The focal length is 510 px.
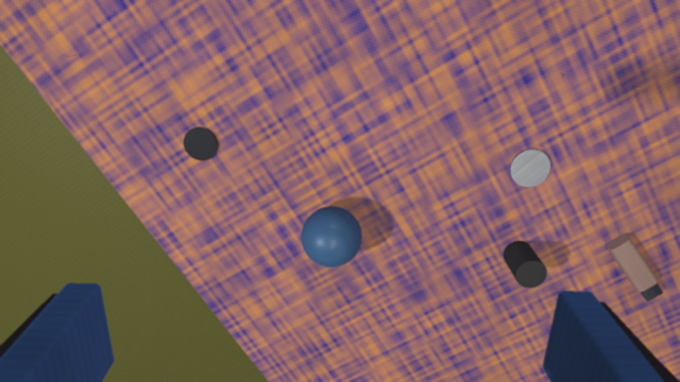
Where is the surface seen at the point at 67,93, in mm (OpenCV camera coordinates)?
(-173, -62, 325)

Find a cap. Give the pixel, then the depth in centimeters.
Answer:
[525, 264], 32.7 centimeters

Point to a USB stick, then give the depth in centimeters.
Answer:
[634,266], 34.7 centimeters

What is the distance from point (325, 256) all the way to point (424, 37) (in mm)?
146

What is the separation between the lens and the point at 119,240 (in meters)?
1.260

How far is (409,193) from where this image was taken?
1.126ft

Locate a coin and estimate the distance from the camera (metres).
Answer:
[201, 143], 0.332 metres

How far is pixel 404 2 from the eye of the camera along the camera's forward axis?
0.301m

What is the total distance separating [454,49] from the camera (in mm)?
310

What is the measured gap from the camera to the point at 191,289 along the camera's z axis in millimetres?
1304

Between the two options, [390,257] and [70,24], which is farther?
[390,257]

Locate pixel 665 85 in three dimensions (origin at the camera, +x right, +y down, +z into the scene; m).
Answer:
(0.200, -0.065, 0.314)

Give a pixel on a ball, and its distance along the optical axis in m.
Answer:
(332, 237), 0.314 m

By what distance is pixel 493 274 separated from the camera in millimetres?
363

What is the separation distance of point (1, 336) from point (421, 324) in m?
1.414

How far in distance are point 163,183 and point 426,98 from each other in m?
0.183

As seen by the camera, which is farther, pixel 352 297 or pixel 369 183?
pixel 352 297

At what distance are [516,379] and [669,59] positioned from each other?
0.815ft

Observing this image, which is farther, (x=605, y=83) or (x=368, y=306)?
(x=368, y=306)

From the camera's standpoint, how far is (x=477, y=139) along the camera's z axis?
0.329m

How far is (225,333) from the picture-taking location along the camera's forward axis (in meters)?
1.349
